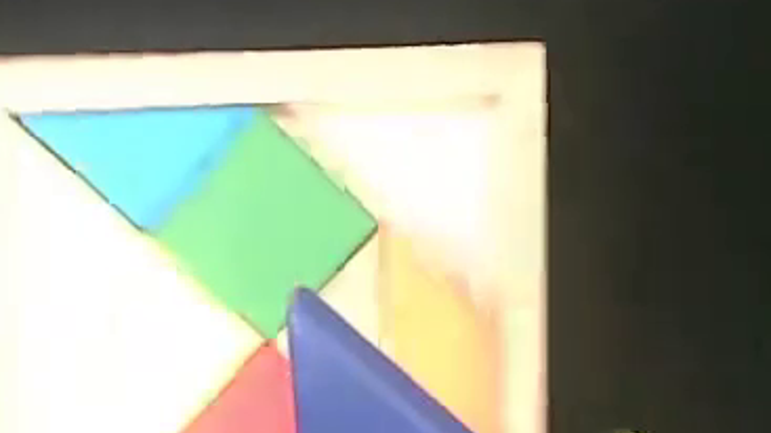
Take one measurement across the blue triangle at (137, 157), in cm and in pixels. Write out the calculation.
Actual span: about 2.4 cm
Edges: (135, 109), (140, 225)
Span in the image = sqrt((140 - 135)^2 + (225 - 109)^2) = 116 px
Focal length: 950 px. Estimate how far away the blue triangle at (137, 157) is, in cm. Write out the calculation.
Distance from the camera = focal length * actual span / span in the image = 950 * 2.4 / 116 = 19.7 cm
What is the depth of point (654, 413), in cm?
22.0
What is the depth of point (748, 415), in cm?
22.1
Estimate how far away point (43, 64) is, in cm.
19.5
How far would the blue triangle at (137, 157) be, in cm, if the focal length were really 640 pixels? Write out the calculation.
Distance from the camera = focal length * actual span / span in the image = 640 * 2.4 / 116 = 13.2 cm
